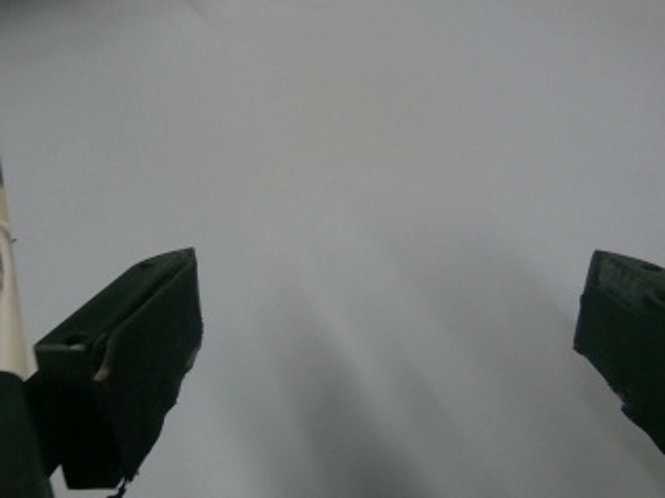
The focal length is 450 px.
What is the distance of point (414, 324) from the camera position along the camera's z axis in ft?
0.529

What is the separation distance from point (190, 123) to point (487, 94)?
0.162m

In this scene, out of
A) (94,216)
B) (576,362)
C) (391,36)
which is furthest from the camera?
(391,36)

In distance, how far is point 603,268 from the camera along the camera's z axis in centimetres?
8.5

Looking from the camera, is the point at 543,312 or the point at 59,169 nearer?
the point at 543,312

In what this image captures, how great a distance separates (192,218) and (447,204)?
0.115 m

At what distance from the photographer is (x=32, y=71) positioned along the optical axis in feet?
1.060

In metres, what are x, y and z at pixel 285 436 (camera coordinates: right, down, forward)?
(-0.015, 0.061, 0.146)

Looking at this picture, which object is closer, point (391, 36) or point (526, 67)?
point (526, 67)

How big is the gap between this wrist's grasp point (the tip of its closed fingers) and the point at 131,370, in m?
0.061

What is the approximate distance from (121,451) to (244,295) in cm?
11.5

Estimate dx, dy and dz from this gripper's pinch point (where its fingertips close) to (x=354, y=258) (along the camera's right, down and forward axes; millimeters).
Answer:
(-2, -3, 70)

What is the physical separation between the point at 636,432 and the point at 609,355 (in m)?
0.068

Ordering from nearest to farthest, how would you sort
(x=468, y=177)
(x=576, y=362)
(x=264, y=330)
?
1. (x=576, y=362)
2. (x=264, y=330)
3. (x=468, y=177)

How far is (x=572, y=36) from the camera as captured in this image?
25.2 cm

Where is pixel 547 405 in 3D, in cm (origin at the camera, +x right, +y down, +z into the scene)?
(6.7, 4.9, 13.8)

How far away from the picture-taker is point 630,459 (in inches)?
4.97

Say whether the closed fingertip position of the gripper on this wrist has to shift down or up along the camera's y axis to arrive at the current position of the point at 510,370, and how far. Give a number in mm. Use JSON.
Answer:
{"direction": "down", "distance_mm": 33}

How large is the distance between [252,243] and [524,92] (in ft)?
0.518

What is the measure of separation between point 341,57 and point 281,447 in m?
0.221

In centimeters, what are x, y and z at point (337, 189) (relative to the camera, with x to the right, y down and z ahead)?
(0.3, -2.7, 20.7)

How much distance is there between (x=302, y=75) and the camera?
265 mm

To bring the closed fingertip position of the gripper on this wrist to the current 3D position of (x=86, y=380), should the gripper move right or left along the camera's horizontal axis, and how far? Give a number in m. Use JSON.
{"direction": "left", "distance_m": 0.045}

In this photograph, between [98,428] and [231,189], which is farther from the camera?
[231,189]

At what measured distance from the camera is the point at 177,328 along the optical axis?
83 mm

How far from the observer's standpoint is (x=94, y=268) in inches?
7.95

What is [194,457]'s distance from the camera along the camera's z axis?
0.480 feet
